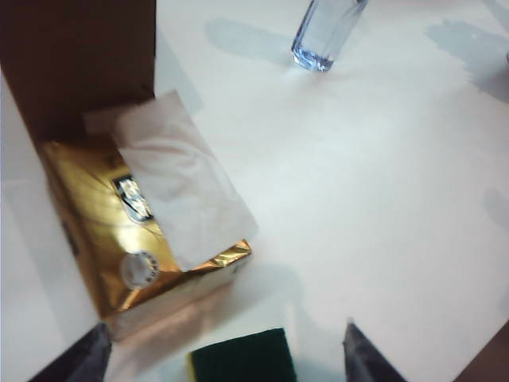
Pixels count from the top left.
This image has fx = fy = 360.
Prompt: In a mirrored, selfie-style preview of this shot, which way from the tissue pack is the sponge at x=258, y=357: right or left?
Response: left

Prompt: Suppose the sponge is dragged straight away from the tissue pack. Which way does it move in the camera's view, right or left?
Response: right

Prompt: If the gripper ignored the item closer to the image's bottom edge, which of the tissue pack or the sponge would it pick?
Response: the tissue pack

